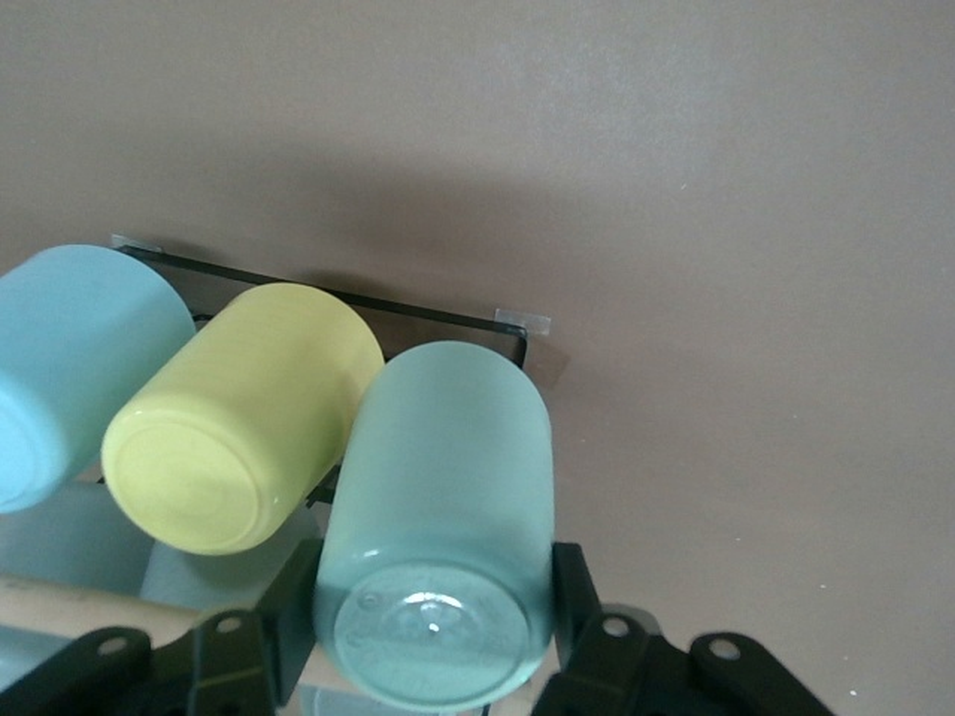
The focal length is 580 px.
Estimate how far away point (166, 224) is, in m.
0.301
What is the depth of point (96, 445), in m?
0.187
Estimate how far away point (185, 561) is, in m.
0.223
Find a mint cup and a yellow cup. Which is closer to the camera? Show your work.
Mint cup: at (439, 506), depth ~ 12.8 cm
Yellow cup: at (238, 425), depth ~ 16.1 cm
Comparison: 12.8 < 16.1
Closer to the camera: mint cup
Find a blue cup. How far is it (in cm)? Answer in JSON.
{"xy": [67, 375], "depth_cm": 17.9}
